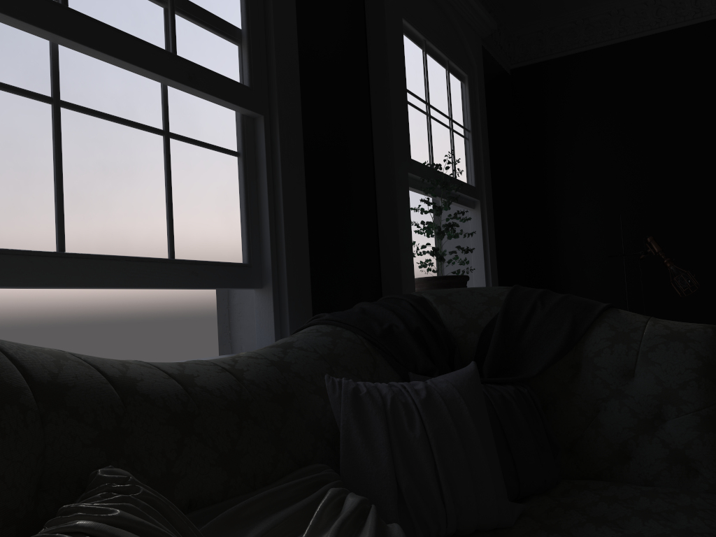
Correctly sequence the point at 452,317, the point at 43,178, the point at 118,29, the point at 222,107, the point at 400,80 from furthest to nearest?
the point at 400,80, the point at 222,107, the point at 452,317, the point at 118,29, the point at 43,178

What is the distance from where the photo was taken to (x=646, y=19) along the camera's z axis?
585 centimetres

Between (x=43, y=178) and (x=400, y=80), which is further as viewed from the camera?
(x=400, y=80)

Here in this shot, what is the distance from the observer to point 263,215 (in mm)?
2577

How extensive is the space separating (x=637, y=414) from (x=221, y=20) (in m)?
2.12

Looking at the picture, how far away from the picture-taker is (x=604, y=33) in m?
6.04

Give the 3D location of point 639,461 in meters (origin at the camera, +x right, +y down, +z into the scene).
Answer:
(0.96, 0.61, 2.11)

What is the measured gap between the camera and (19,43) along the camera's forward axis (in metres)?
1.75

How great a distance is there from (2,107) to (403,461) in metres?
1.44

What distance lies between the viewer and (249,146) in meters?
2.57

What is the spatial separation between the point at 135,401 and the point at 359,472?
0.63 meters

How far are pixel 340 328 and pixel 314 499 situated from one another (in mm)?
786

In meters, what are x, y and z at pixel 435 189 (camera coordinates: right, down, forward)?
(0.50, -0.60, 4.03)

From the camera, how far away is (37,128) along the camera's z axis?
5.84ft

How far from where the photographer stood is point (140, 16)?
6.81ft

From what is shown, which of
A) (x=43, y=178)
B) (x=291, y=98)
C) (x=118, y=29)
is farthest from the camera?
(x=291, y=98)

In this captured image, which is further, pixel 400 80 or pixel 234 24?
pixel 400 80

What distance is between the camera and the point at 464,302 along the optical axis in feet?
7.83

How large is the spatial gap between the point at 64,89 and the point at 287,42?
1.13 meters

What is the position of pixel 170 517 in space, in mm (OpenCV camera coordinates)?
(-295, 372, 973)

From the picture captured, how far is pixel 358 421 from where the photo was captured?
1.63 meters

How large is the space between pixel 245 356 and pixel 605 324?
1338mm

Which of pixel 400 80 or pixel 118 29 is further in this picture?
pixel 400 80
